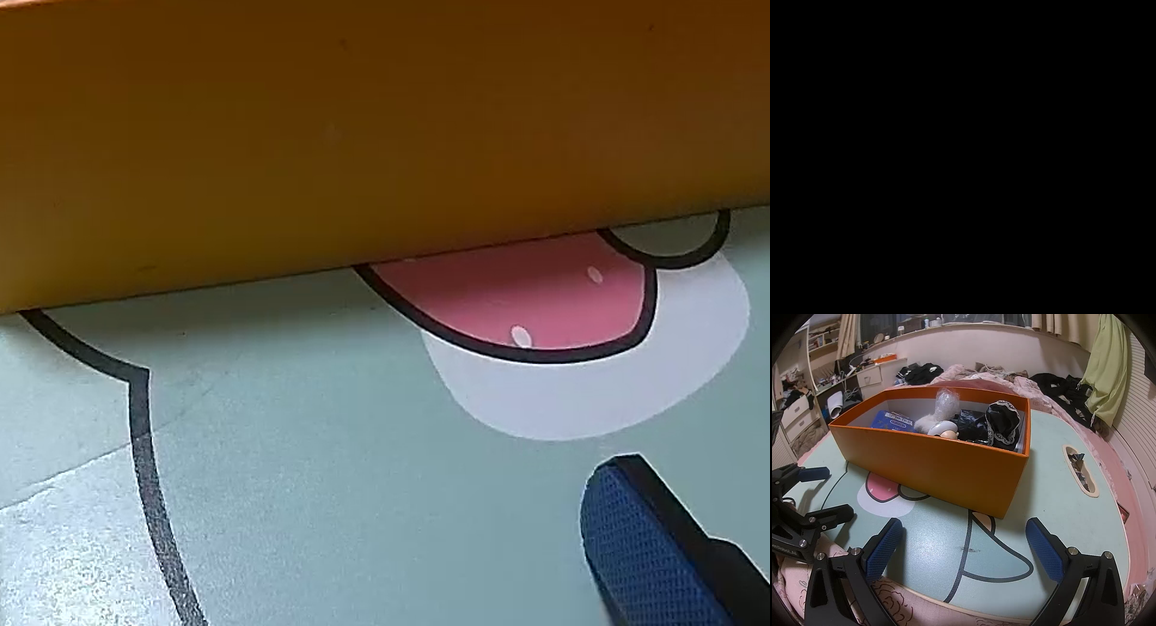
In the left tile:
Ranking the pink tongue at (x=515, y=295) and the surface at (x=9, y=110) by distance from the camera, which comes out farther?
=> The pink tongue at (x=515, y=295), it's more distant.
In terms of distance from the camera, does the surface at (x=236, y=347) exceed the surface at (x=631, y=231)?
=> no
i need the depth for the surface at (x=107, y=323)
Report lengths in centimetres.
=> About 12.6 cm.
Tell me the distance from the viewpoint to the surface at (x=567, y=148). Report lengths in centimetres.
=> 12.6 cm or so.
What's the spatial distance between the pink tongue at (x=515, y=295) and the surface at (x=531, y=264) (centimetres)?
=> 0.9 cm or so.
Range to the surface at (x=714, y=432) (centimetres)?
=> Approximately 13.0 cm.
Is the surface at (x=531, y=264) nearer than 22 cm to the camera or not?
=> yes
